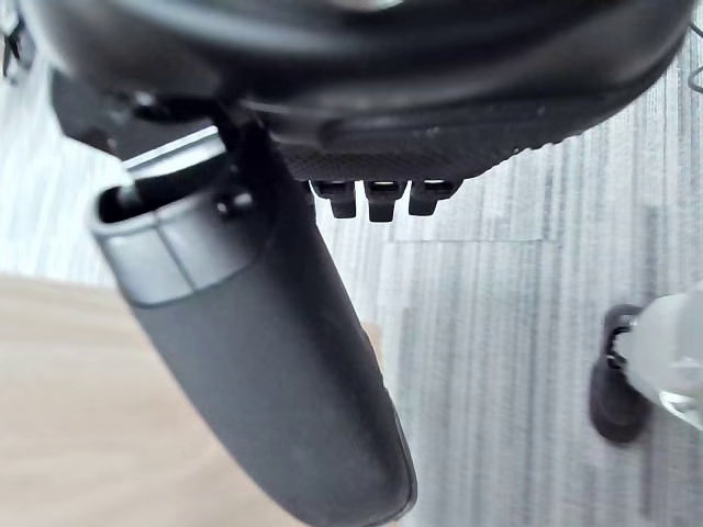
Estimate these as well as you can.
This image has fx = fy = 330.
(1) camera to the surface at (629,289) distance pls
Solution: Around 496 mm.
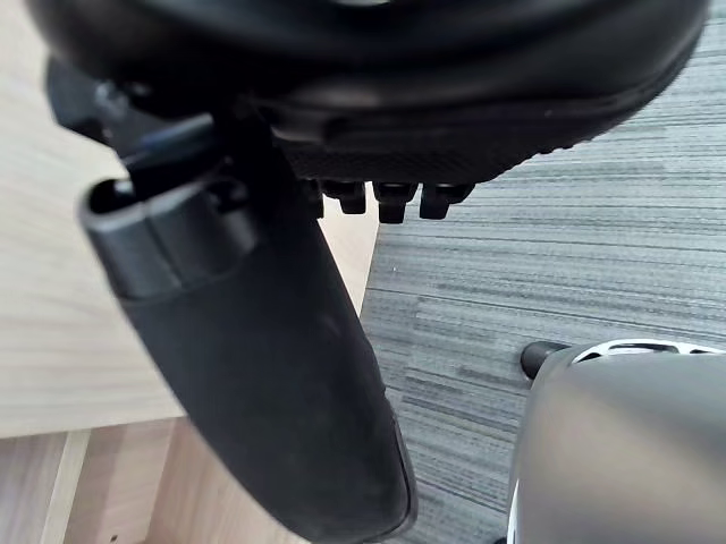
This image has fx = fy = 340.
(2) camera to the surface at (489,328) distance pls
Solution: Around 598 mm.
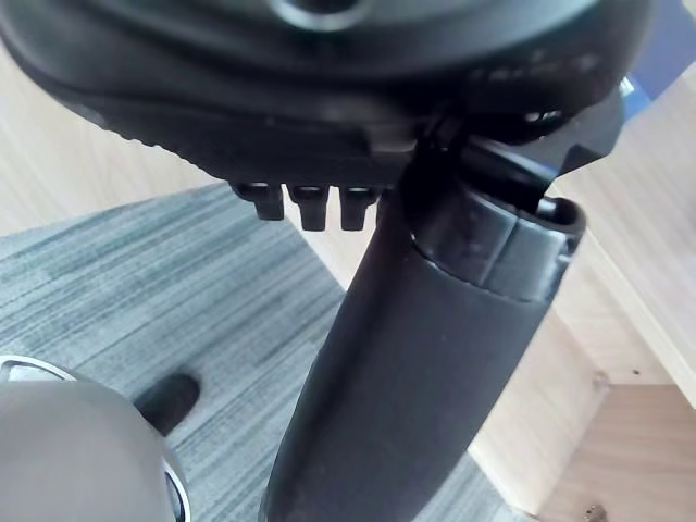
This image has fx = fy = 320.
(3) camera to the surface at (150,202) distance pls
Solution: Around 584 mm.
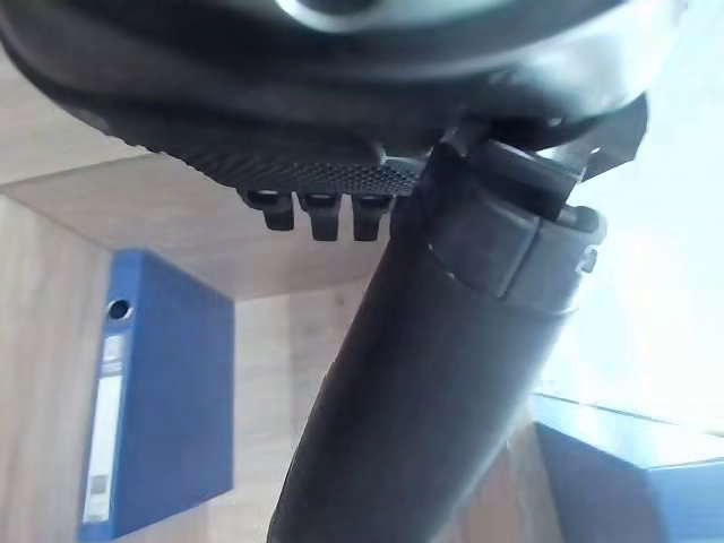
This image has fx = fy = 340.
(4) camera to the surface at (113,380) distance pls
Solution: Around 360 mm.
